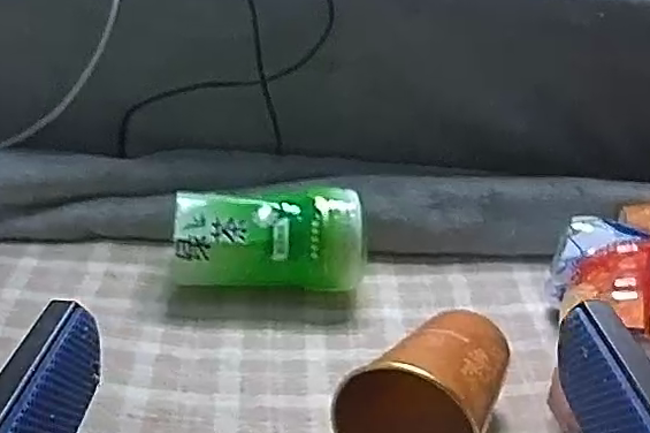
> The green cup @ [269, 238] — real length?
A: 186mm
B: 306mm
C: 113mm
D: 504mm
C
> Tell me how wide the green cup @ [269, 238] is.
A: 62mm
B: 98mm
A
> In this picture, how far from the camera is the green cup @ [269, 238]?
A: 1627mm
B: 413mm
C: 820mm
B
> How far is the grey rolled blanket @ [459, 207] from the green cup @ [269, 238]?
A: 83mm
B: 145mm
B
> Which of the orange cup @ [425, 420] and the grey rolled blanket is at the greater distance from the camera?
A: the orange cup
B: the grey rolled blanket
B
